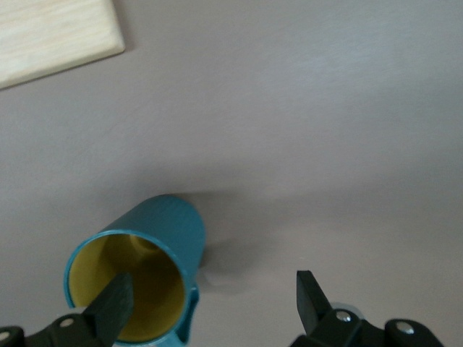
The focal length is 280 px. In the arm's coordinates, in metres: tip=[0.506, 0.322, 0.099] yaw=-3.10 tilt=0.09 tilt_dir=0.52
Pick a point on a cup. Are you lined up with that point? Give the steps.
Cup: pixel (158, 259)
Spot straight below the gripper: (228, 221)
Offset right in the image: about -0.065 m
Offset up in the image: about -0.033 m
Image right, in the arm's axes = (cos(yaw), sin(yaw)) = (cos(-3.10), sin(-3.10)) = (-0.999, -0.042)
Image up, in the arm's axes = (-sin(yaw), cos(yaw)) = (0.042, -0.999)
Move = offset right * image right + offset up * image up = -0.065 * (-0.999, -0.042) + (-0.033) * (0.042, -0.999) = (0.064, 0.036) m
Target = tip + move = (0.506, 0.322) + (0.064, 0.036) = (0.570, 0.358) m
Length of the move = sqrt(0.064^2 + 0.036^2) = 0.073 m
Lined up (within 0.02 m)? 0.073 >= 0.02, so no
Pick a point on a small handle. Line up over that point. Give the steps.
Small handle: pixel (182, 335)
Spot straight below the gripper: (228, 221)
Offset right in the image: about -0.029 m
Offset up in the image: about -0.062 m
Image right, in the arm's axes = (cos(yaw), sin(yaw)) = (cos(-3.10), sin(-3.10)) = (-0.999, -0.042)
Image up, in the arm's axes = (-sin(yaw), cos(yaw)) = (0.042, -0.999)
Move = offset right * image right + offset up * image up = -0.029 * (-0.999, -0.042) + (-0.062) * (0.042, -0.999) = (0.026, 0.063) m
Target = tip + move = (0.506, 0.322) + (0.026, 0.063) = (0.532, 0.385) m
Length of the move = sqrt(0.026^2 + 0.063^2) = 0.068 m
Lined up before the move (within 0.02 m)? 0.068 >= 0.02, so no
